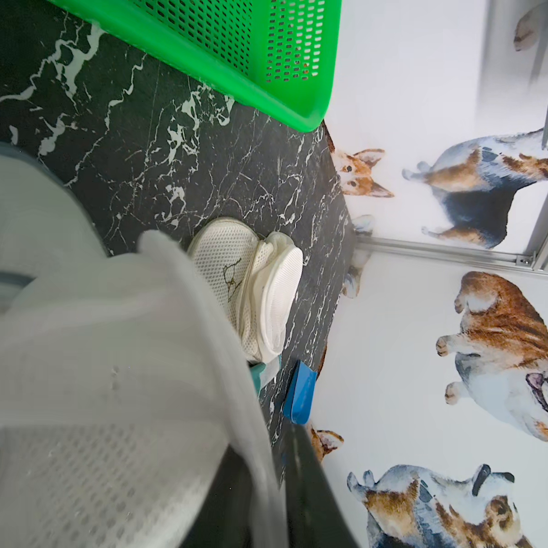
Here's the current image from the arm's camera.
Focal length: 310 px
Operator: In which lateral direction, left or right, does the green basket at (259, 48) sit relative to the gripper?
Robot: left
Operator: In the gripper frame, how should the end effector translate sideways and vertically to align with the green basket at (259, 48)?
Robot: left: 1.6 centimetres / up: 14.6 centimetres
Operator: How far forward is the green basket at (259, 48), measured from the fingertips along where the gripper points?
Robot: approximately 40.9 centimetres
